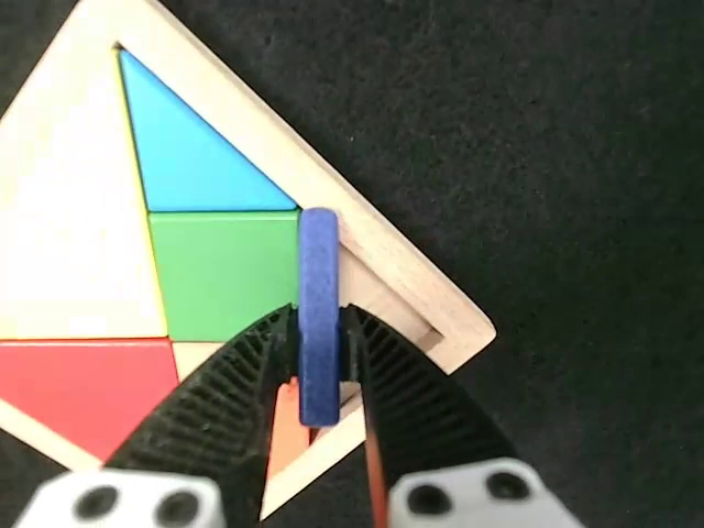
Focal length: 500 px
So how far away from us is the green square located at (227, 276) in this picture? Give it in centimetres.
13.1
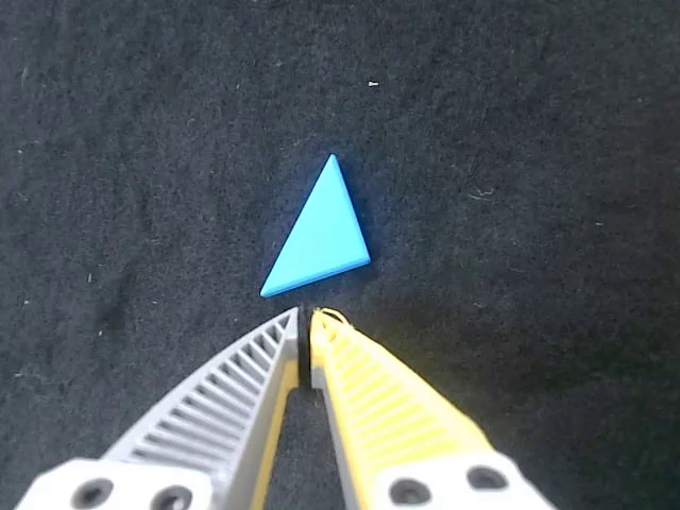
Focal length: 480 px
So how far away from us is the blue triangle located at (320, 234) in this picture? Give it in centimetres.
13.9
